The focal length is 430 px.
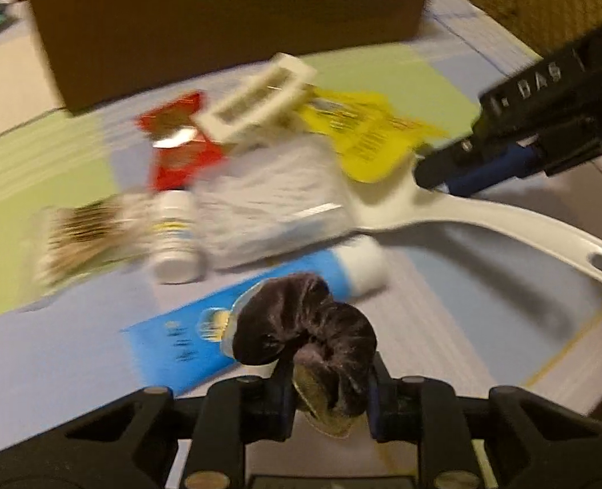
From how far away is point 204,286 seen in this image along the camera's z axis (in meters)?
0.234

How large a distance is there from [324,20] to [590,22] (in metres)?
0.654

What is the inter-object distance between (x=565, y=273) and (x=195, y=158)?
259mm

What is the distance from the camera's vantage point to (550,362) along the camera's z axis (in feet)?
0.713

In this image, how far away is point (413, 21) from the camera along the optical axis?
360 millimetres

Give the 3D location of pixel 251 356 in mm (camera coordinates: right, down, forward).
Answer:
(-15, 33, 123)

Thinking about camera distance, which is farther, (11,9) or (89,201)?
(11,9)

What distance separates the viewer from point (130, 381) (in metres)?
0.201

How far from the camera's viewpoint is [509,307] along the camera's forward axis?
0.236 m

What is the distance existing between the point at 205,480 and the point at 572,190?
34.0cm

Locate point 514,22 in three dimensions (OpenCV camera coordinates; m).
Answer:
(0.467, -0.504, 0.770)

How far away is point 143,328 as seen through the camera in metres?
0.213

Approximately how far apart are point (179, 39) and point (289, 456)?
293 mm

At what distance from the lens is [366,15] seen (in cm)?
33.8

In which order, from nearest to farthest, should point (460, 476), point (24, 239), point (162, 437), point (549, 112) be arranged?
point (460, 476) → point (162, 437) → point (549, 112) → point (24, 239)

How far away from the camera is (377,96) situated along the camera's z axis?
12.89 inches

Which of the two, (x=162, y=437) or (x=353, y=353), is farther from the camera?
(x=353, y=353)

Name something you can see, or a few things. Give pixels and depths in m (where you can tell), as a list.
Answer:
- white bottle (176,235): 0.221 m
- yellow pouch (370,132): 0.267 m
- red packet (184,150): 0.259 m
- white spoon (502,230)
- brown cardboard box (228,7): 0.284 m
- blue tube (194,333): 0.209 m
